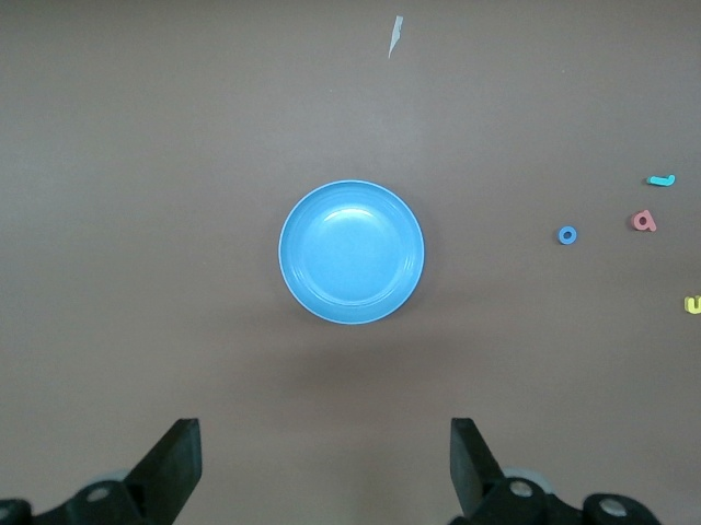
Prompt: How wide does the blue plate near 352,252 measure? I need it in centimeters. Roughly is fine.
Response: 20 cm

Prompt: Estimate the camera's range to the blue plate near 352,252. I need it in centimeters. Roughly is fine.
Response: I'd say 59 cm.

